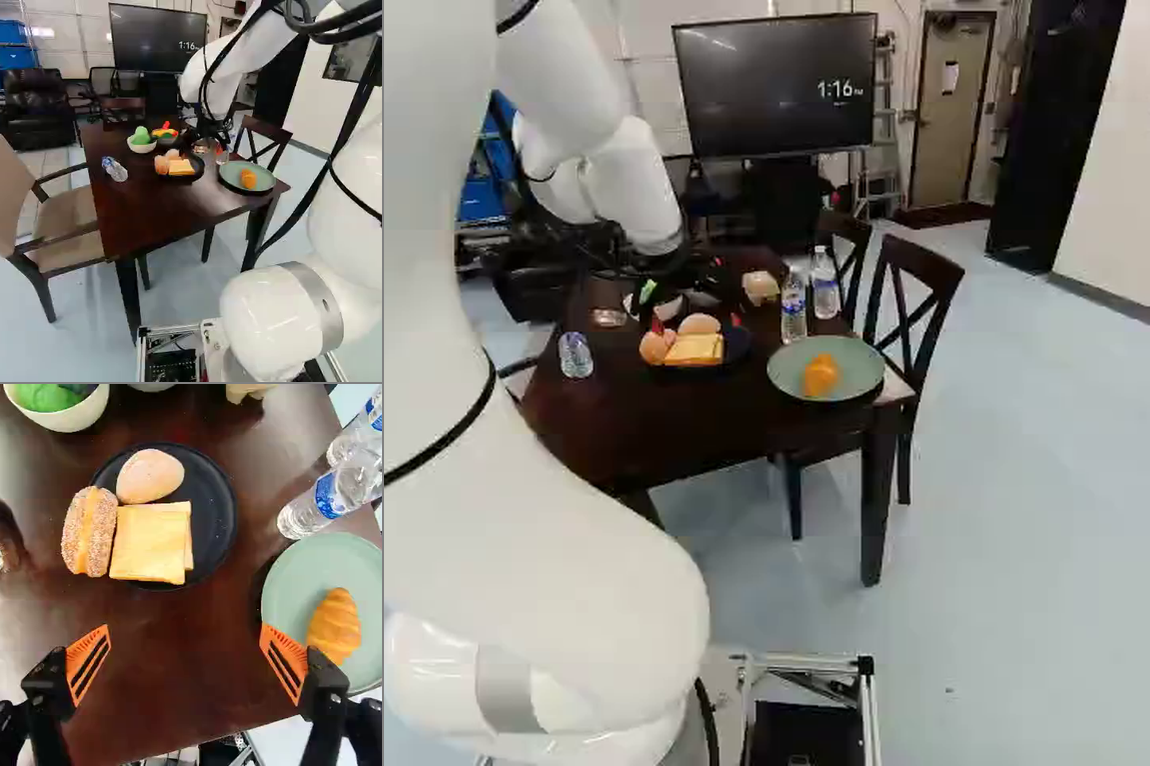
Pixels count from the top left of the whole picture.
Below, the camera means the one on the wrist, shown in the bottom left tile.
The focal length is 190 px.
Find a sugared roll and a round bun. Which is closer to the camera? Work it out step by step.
Sugared roll: pixel (90, 531), depth ~ 25.0 cm
Round bun: pixel (150, 475), depth ~ 27.9 cm
Depths: 25.0 < 27.9
Answer: sugared roll
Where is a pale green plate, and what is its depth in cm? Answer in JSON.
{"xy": [284, 591], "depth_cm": 31.1}
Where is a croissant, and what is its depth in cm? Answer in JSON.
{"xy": [336, 625], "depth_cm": 27.6}
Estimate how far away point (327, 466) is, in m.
0.34
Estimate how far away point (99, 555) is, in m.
0.26
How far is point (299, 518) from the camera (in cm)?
28.2
